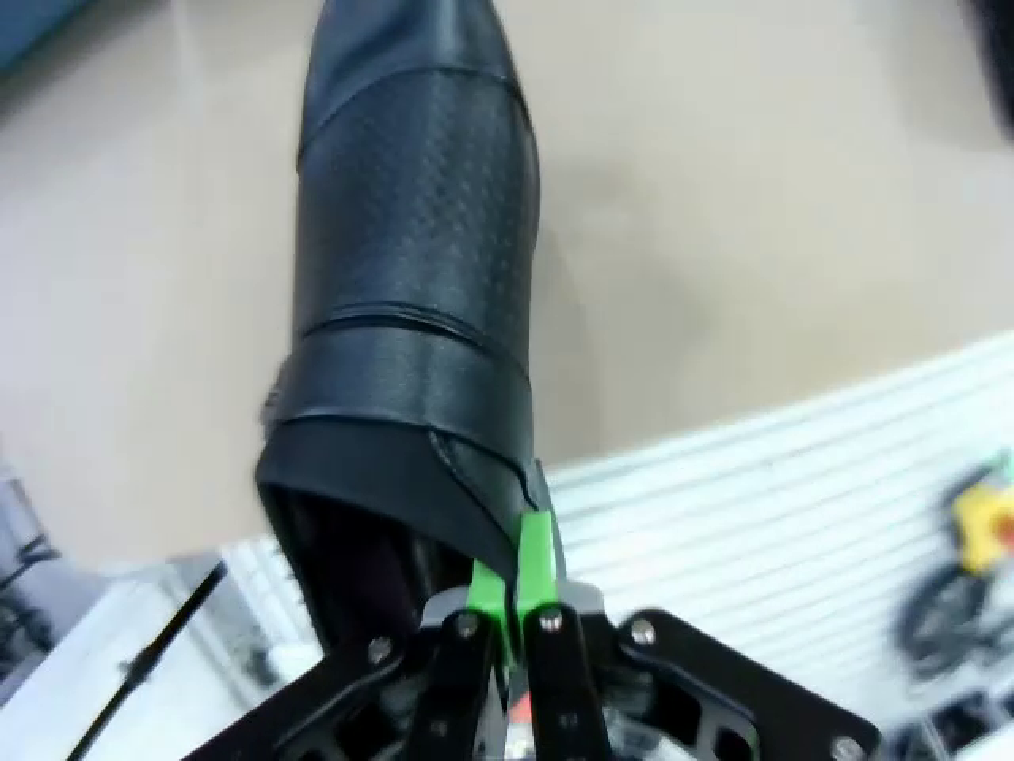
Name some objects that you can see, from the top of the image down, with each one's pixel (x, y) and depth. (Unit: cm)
1. black object: [398, 455], 11.7 cm
2. black object: [938, 630], 49.0 cm
3. black object: [141, 666], 55.0 cm
4. black object: [428, 695], 9.0 cm

